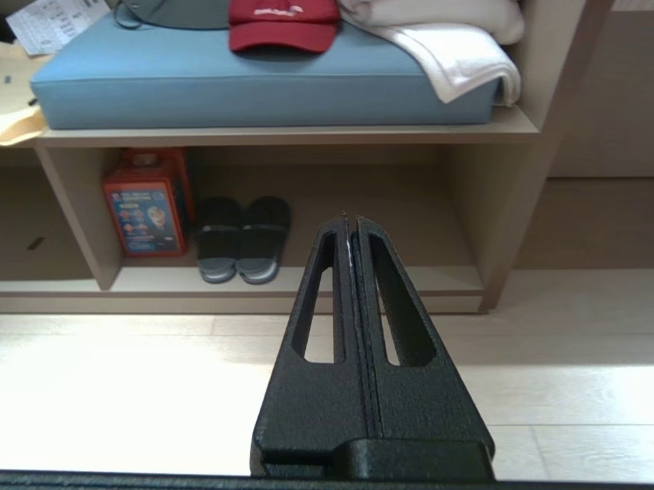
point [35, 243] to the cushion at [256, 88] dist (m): 0.712
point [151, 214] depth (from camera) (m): 0.912
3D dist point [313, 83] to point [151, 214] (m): 0.461
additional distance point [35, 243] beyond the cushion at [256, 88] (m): 0.346
